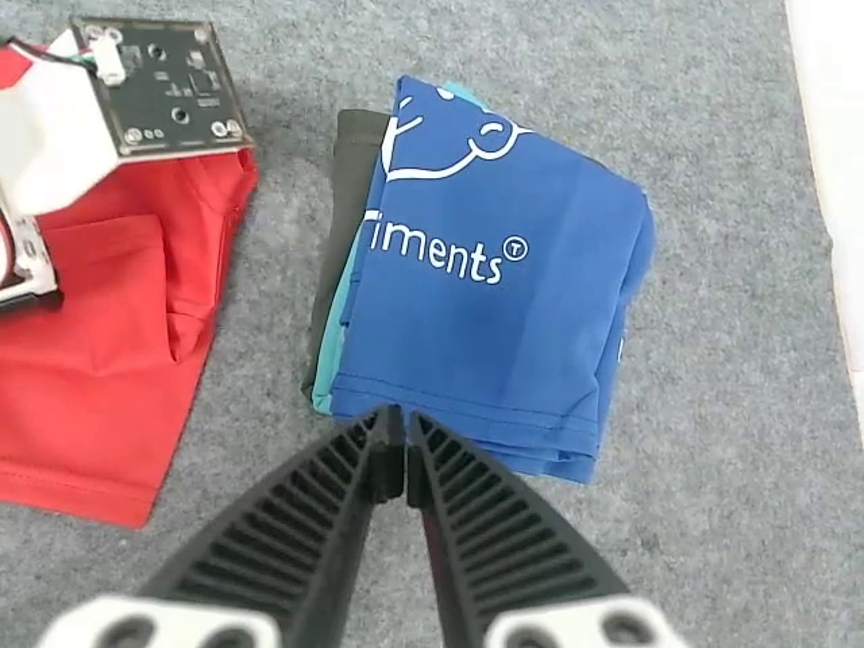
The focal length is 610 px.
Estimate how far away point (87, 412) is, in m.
0.270
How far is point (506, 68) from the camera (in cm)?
38.8
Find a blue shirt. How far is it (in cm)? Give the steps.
Position in the image: (500, 284)
Edges: (353, 241), (624, 321)
Apparent span = √((624 − 353)² + (321 − 241)²) = 283 px
True span ≈ 14.0 cm
Distance = focal length × true span ÷ apparent span = 610 × 14.0 ÷ 283 = 30.2 cm
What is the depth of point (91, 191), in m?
0.271
